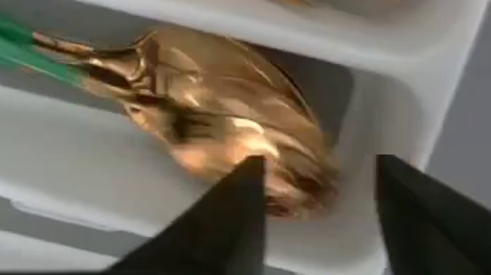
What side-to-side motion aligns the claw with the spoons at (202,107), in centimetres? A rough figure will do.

left by 3 centimetres

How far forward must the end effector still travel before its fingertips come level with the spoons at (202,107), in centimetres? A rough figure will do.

approx. 2 centimetres

